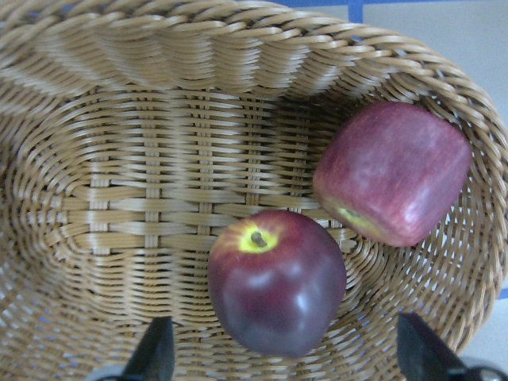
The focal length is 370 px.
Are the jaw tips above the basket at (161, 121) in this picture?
No.
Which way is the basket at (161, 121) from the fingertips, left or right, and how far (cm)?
Left: 7.1 cm.
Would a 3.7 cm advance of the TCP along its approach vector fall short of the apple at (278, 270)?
No.
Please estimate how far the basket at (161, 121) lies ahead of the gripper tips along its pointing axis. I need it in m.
0.077 m.
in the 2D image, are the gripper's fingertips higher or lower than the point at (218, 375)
Higher.
